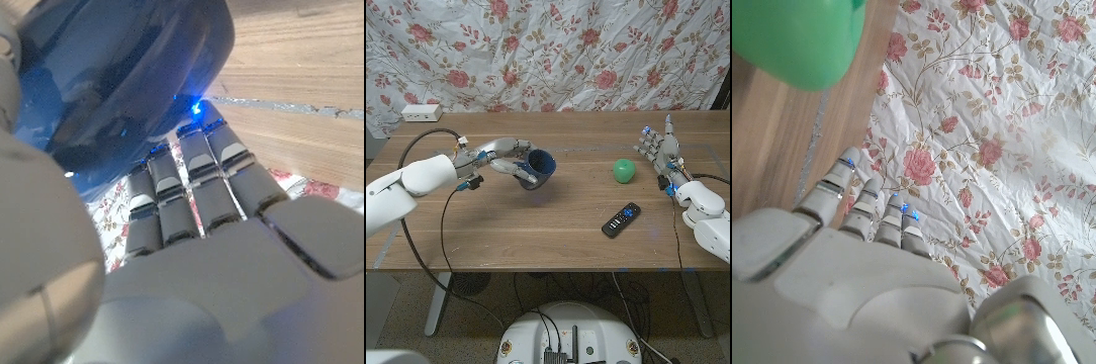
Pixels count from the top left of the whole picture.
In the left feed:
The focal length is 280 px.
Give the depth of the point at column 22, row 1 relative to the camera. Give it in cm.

39.7 cm

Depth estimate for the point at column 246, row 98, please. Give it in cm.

37.4 cm

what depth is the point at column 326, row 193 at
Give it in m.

0.544 m

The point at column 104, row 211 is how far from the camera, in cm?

92.6 cm

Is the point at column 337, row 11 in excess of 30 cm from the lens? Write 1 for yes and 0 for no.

0

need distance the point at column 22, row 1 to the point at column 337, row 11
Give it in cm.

42.2 cm

